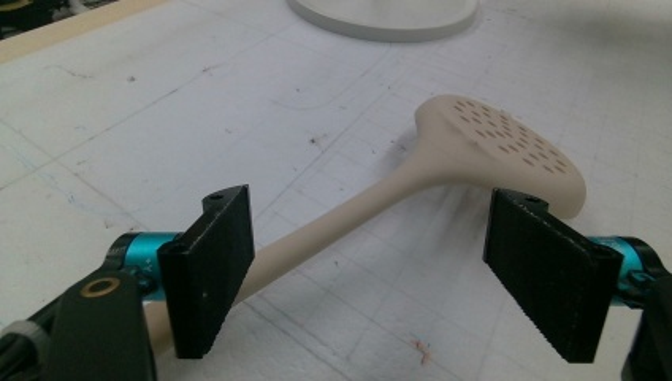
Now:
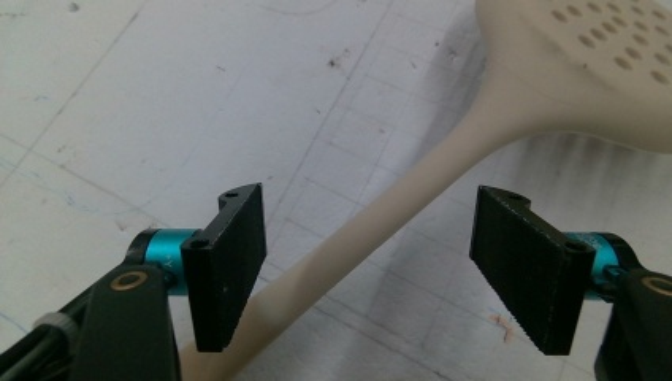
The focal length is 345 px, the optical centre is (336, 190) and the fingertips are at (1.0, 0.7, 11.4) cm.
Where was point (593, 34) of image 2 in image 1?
[486, 132]
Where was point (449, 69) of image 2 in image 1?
[399, 158]
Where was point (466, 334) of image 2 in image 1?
[388, 353]
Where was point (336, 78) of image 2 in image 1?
[314, 150]
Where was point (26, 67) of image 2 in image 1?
[78, 107]
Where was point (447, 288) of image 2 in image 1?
[377, 312]
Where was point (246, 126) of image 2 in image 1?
[236, 170]
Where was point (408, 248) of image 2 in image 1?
[347, 275]
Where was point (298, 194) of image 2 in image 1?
[265, 222]
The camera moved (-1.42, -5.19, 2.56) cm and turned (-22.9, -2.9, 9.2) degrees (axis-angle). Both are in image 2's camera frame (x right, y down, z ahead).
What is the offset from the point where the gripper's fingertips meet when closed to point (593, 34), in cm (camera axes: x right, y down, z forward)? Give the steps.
In image 1: (486, 132)
Lens distortion: small
With the camera's turn undone = (486, 132) rotated by (22.9, 2.9, -9.2) degrees = (512, -65)
Parallax in y = -65 − 34 = -99 px
Pixels from centre = -65 − 190 = -255 px
Depth = (focal length × move down − pixels from centre × move ahead) ÷ parallax = (345 × (-5.19) − (-255) × 2.56) ÷ (-99) = (-1790.55 − (-652.8)) ÷ (-99) = -1137.75 ÷ (-99) = 11.5 cm
Right of the camera ≈ 8.7 cm
Down from the camera ≈ -5.3 cm
From the fingertips = (right, down, depth) − fingertips = (8.7, -5.3, 11.5) − (1.0, 0.7, 11.4) = (7.7, -6.0, 0.1) cm
Between the fingers? no
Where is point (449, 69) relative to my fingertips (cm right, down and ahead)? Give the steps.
In image 1: (399, 158)
Lens distortion: small
With the camera's turn undone = (399, 158) rotated by (22.9, 2.9, -9.2) degrees = (408, -9)
Parallax in y = -9 − 69 = -78 px
Pixels from centre = -9 − 190 = -199 px
Depth = (focal length × move down − pixels from centre × move ahead) ÷ parallax = (345 × (-5.19) − (-199) × 2.56) ÷ (-78) = (-1790.55 − (-509.44)) ÷ (-78) = -1281.11 ÷ (-78) = 16.4 cm
Right of the camera = (x − centre x) × depth ÷ focal length = (449 − 336) × 16.4 ÷ 345 = 5.4 cm
Down from the camera = (y − centre y) × depth ÷ focal length = (69 − 190) × 16.4 ÷ 345 = -5.8 cm
From the fingertips = (right, down, depth) − fingertips = (5.4, -5.8, 16.4) − (1.0, 0.7, 11.4) = (4.4, -6.5, 5.0) cm
Between the fingers? no
